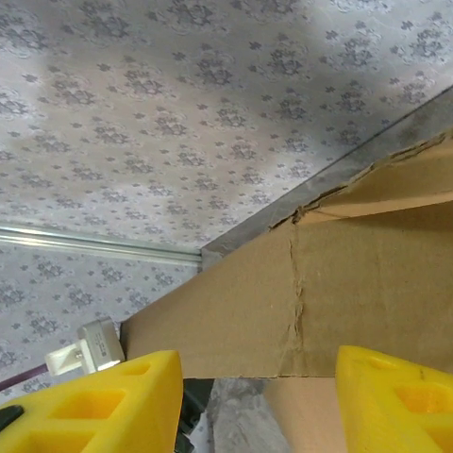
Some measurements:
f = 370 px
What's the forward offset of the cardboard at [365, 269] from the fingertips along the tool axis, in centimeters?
1.9 cm or so.
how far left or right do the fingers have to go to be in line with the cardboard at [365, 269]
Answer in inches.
About 1.2 in right, I think.
